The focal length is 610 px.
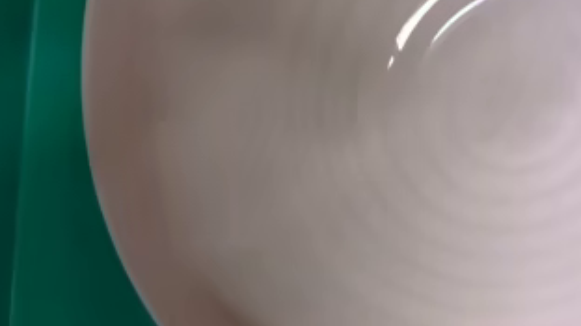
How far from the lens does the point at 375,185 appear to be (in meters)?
0.146

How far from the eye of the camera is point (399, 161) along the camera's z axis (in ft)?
0.477

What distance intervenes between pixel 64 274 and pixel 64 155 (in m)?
0.032

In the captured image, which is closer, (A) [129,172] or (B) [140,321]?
(A) [129,172]

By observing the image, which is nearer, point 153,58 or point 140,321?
point 153,58

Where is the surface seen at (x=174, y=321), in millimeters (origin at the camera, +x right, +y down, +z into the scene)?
(-27, 36, 135)

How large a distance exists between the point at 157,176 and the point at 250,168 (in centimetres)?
2.2

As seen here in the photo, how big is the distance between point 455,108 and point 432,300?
0.156ft

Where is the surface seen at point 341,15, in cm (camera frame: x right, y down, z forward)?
(1.1, -3.2, 13.8)

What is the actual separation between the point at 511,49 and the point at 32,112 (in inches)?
4.38

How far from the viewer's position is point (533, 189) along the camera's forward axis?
0.483 ft

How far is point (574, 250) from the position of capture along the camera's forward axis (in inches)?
5.92

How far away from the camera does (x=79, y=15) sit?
13.8cm

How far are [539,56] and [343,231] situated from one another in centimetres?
5.8

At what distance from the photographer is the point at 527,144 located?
0.145 meters

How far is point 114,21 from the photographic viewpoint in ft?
0.411

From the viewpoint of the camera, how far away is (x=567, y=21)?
0.458ft

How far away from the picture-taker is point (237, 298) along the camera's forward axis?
149 mm

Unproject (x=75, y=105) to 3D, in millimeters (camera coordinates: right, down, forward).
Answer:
(-51, -14, 143)

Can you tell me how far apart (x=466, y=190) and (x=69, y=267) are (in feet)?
0.331
